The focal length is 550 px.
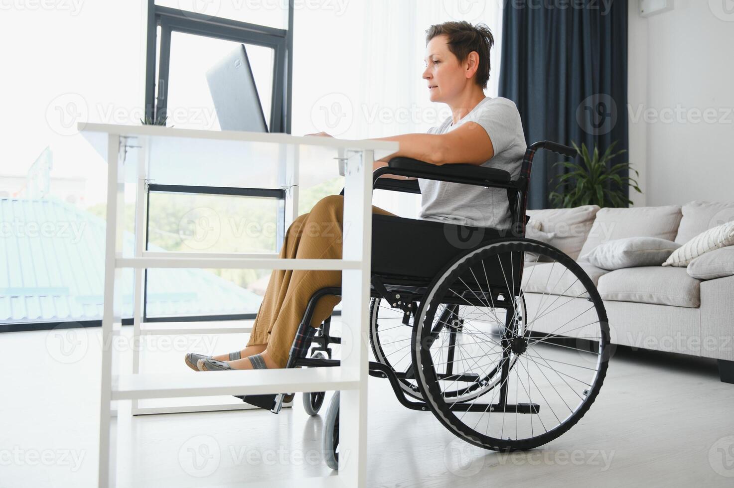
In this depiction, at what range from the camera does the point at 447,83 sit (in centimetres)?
154

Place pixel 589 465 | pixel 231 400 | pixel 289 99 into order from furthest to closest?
pixel 289 99 → pixel 231 400 → pixel 589 465

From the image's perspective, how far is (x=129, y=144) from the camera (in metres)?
0.91

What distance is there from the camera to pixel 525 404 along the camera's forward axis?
4.44ft

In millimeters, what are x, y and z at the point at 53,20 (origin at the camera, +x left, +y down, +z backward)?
(1735, -1237, -3020)

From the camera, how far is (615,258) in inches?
97.7

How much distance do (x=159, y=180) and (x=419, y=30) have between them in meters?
2.81

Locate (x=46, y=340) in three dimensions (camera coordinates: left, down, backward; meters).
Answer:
(1.58, 0.48, -2.69)

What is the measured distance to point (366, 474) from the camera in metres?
1.08

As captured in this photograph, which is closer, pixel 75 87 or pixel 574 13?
pixel 75 87

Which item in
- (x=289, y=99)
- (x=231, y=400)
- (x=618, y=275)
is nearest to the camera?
(x=231, y=400)

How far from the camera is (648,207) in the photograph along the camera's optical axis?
309 cm

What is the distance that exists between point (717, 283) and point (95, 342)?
281 centimetres

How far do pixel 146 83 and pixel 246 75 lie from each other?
2.17m

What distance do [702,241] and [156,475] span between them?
2171 mm

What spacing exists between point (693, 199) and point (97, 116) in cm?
402

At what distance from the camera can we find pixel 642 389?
1961 millimetres

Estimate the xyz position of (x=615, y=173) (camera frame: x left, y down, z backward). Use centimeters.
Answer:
(-197, -56, -432)

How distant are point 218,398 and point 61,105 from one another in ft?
7.13

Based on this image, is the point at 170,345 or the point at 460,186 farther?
the point at 170,345

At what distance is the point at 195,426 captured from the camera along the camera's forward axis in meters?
1.46

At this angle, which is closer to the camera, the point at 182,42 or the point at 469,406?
the point at 469,406

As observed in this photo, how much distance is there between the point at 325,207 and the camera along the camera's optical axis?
1.24 meters
